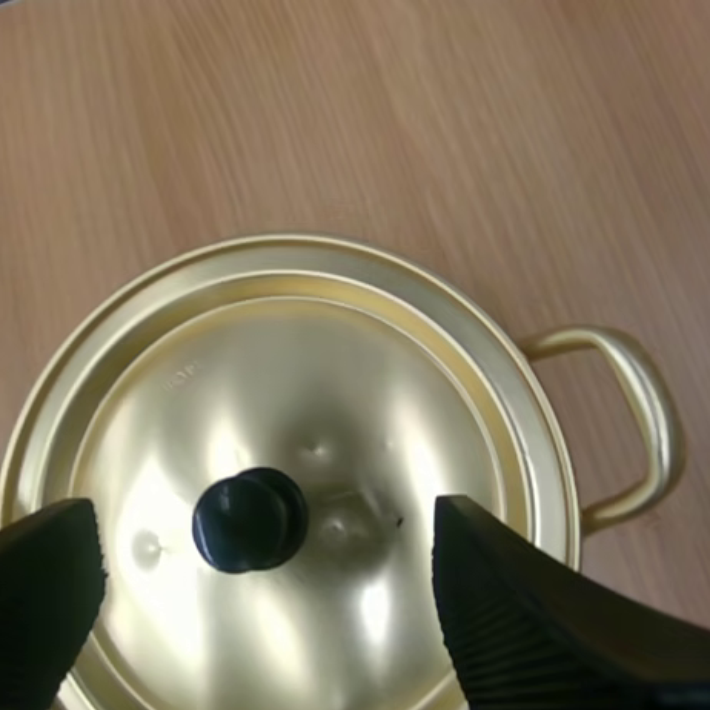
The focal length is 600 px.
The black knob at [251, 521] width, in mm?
30 mm
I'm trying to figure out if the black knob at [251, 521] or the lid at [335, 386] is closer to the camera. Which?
the black knob
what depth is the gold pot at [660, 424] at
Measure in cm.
14.3 cm
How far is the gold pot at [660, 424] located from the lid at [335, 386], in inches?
3.4 in
